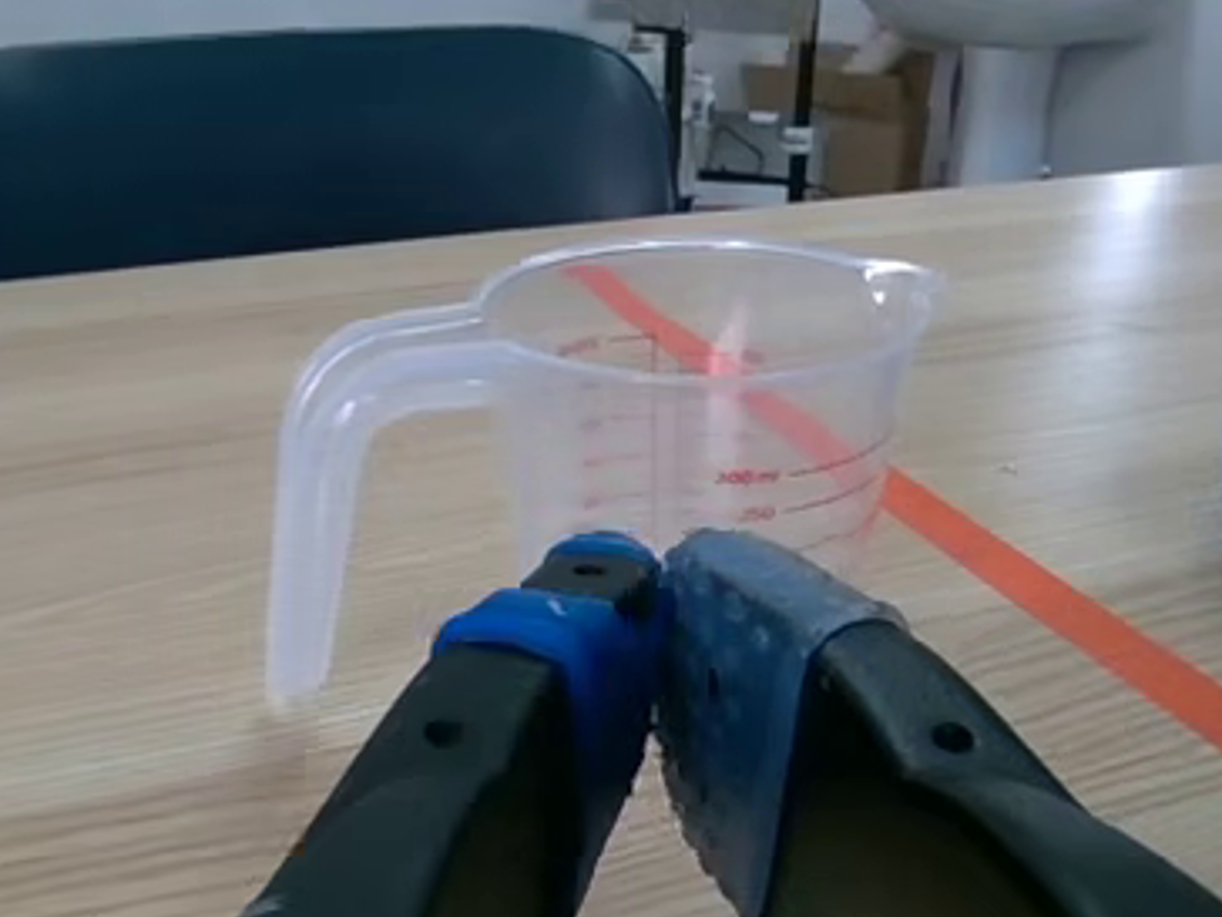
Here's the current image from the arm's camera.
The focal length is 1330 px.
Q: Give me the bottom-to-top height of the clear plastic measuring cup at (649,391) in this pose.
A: I'd say 8.7 centimetres.
